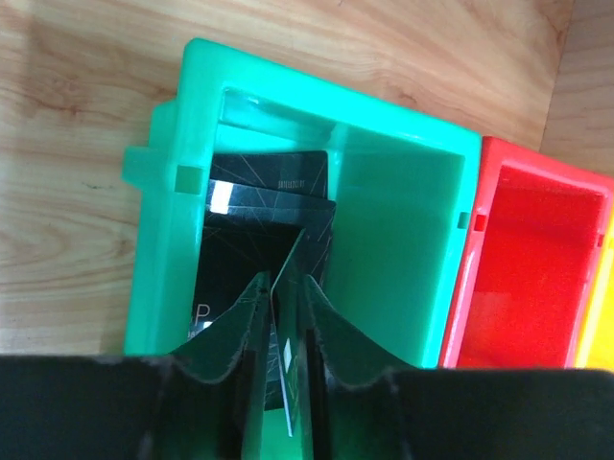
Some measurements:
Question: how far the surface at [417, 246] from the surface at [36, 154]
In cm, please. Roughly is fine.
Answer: 15

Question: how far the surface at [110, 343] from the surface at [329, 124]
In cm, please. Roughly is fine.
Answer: 13

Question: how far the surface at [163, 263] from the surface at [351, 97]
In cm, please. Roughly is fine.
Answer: 7

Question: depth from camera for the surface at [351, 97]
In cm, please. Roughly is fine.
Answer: 13

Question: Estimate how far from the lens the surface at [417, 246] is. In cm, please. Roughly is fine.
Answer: 18

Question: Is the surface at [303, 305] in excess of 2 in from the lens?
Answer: Yes.

